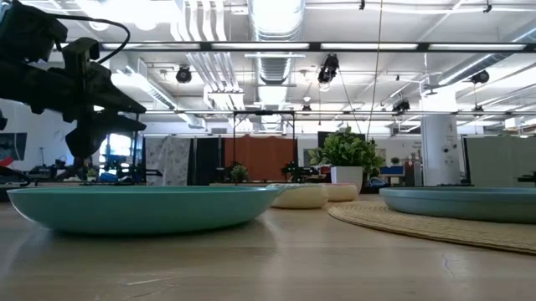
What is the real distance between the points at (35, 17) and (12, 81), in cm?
9.5
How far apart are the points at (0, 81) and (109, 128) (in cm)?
14.0
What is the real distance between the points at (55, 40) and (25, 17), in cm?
4.1
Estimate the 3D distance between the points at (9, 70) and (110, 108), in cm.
13.4
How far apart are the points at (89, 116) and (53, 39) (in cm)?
12.0
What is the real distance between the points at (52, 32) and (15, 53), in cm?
6.0
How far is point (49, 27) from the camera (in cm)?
39.2
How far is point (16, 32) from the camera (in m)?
0.370
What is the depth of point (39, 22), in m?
0.382
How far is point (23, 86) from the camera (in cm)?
36.8
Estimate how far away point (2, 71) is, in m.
0.363
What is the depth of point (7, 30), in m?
0.371
